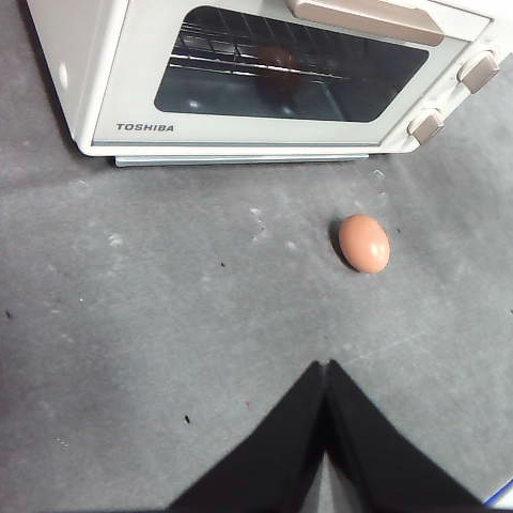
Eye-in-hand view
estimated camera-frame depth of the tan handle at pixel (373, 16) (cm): 30.5
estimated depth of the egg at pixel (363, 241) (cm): 44.8
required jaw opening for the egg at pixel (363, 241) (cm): 4.5
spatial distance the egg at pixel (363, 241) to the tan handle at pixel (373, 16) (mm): 197
